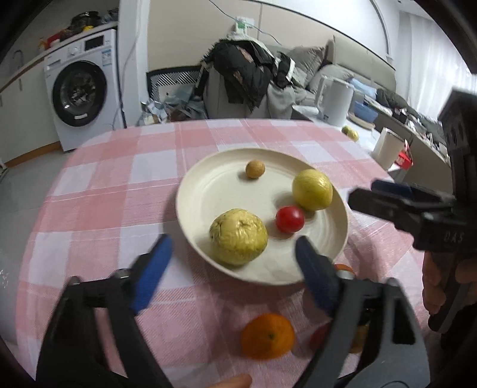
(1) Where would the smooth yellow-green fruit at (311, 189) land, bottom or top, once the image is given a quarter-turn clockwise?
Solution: bottom
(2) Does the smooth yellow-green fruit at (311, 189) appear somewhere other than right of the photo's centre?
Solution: no
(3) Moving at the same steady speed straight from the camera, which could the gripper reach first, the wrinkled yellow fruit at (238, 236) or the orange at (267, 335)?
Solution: the orange
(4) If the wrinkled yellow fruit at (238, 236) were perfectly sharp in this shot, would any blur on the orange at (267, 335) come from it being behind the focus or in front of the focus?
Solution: in front of the focus
